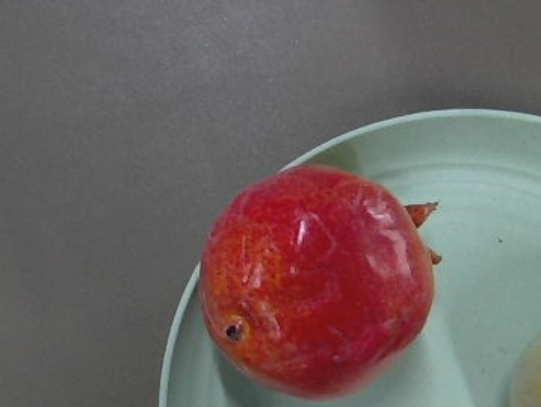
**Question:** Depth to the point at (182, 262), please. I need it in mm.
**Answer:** 294 mm

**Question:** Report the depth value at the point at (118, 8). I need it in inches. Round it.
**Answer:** 12 in

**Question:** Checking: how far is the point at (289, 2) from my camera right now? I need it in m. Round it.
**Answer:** 0.31 m

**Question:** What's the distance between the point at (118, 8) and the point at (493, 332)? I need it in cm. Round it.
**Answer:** 21 cm

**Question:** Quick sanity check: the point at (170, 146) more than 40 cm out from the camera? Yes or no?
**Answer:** no

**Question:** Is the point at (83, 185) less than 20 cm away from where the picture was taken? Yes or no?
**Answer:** no

